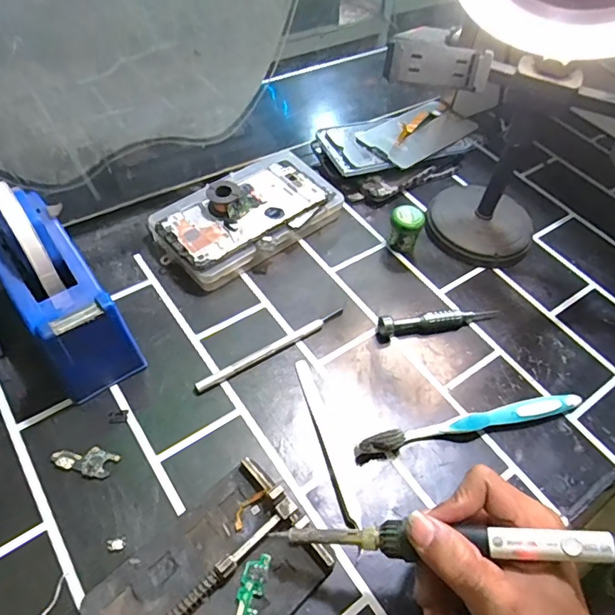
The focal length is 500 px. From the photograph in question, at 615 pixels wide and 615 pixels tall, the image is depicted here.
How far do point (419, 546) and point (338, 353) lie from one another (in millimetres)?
181

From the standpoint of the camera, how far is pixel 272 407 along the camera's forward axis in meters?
0.382

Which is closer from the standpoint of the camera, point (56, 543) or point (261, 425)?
point (56, 543)

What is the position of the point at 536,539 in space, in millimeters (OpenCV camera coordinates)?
(115, 116, 250)

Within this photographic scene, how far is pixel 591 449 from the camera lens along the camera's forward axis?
1.249ft

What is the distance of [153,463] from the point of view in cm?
35.1

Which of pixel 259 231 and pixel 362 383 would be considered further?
pixel 259 231

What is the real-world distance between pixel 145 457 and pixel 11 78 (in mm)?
287

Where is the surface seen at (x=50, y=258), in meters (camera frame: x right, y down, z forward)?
(-0.188, -0.036, 0.370)

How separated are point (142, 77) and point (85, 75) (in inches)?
1.79

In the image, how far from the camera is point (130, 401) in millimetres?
378

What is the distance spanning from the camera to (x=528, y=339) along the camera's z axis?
44.2cm

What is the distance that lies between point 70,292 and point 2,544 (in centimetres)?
16.7

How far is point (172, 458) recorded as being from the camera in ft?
1.163

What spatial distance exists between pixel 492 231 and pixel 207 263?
0.908ft

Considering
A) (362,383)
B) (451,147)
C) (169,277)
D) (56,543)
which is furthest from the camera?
(451,147)

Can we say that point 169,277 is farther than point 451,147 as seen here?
No

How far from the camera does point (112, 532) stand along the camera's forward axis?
32.1 centimetres

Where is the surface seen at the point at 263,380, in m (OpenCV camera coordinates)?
(-0.034, 0.057, 0.395)

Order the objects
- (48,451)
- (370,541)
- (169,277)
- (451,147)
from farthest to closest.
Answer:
1. (451,147)
2. (169,277)
3. (48,451)
4. (370,541)

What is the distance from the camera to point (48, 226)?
15.09 inches

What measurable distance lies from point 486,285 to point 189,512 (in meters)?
0.328

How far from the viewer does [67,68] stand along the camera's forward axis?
38.1 centimetres
